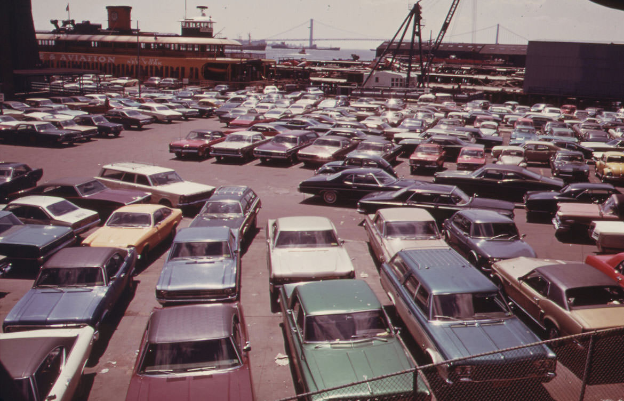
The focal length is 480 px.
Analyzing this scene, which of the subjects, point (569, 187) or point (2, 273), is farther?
point (569, 187)

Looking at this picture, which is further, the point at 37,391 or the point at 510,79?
the point at 510,79

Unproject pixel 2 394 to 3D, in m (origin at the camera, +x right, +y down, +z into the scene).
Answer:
(-3.40, 2.13, 5.32)

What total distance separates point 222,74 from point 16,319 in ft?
194

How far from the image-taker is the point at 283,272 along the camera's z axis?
30.7 ft

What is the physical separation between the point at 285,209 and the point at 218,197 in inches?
130

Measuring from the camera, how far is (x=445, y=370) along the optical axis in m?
6.50

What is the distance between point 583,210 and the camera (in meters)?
13.9

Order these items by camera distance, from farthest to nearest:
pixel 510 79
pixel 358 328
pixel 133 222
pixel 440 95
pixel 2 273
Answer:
1. pixel 510 79
2. pixel 440 95
3. pixel 133 222
4. pixel 2 273
5. pixel 358 328

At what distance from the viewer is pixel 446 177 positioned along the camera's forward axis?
17438mm

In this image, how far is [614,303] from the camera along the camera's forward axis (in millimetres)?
7918

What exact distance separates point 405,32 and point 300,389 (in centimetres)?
7103

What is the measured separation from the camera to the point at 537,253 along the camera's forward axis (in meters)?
12.8

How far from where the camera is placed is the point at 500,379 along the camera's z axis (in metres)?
6.46

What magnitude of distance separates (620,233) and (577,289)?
4.89 meters

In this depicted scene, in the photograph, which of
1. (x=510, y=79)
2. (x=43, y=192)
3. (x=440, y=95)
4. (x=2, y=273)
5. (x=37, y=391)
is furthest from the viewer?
(x=510, y=79)

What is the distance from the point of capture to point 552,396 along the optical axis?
6773 millimetres

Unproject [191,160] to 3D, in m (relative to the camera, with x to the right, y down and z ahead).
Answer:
(-5.90, -1.97, 23.64)

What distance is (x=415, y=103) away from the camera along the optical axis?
49406mm

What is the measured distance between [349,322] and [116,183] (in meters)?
11.5

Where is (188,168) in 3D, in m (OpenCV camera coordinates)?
(-5.54, -1.42, 21.73)

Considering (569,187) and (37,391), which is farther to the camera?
(569,187)

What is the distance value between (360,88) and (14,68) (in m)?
35.0
